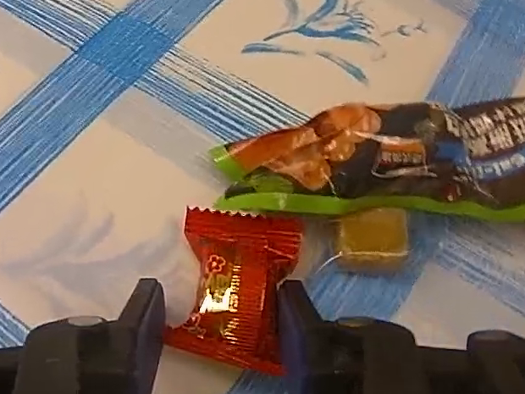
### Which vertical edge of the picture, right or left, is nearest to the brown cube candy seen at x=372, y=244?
right

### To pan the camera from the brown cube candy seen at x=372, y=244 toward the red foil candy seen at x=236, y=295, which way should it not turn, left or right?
right

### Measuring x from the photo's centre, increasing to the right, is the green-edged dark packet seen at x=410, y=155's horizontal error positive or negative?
positive

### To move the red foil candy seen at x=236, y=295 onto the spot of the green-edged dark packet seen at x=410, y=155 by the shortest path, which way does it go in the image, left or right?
right

